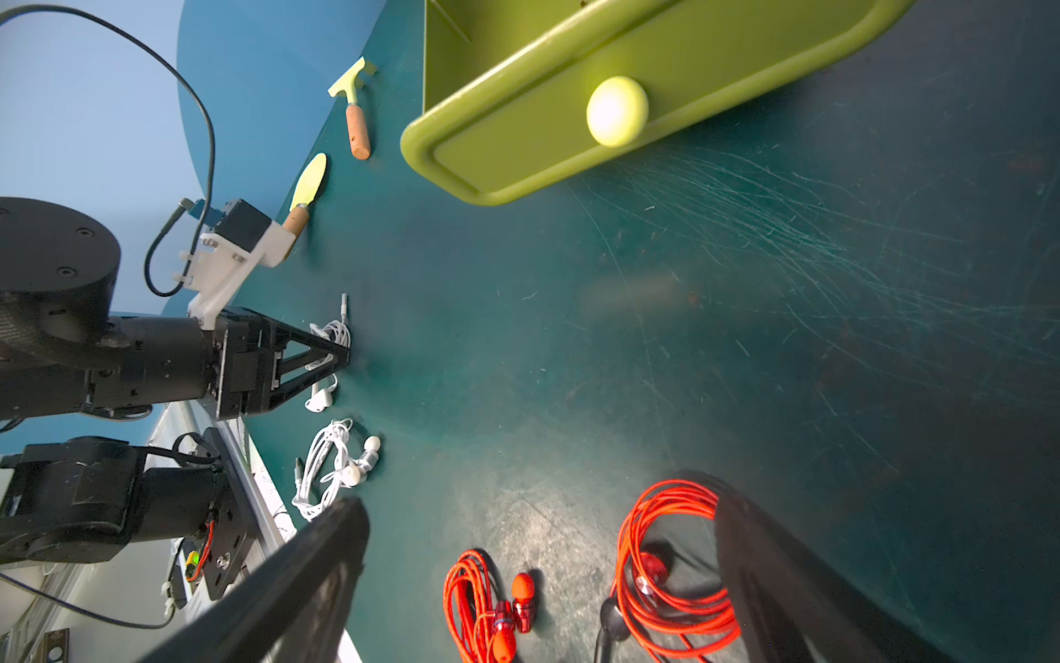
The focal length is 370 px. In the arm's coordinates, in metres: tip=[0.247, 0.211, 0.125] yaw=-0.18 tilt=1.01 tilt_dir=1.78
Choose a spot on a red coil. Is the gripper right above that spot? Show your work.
Red coil: at (627, 551)
Where the gripper would land: (646, 518)
Offset right in the picture ≈ -0.011 m
Offset up in the picture ≈ -0.014 m
Picture right, in the arm's axes = (cos(yaw), sin(yaw)) = (cos(-0.18), sin(-0.18)) = (0.984, -0.179)
Picture up, in the arm's axes = (-sin(yaw), cos(yaw)) = (0.179, 0.984)
Move = offset right × picture right + offset up × picture up = -0.011 × (0.984, -0.179) + (-0.014) × (0.179, 0.984) = (-0.013, -0.012) m
New position = tip + move = (0.247, 0.211) + (-0.013, -0.012) = (0.234, 0.199) m
Distance to move = √((-0.013)² + (-0.012)²) = 0.018 m
Lined up (within 0.02 m)? 0.018 < 0.02, so yes
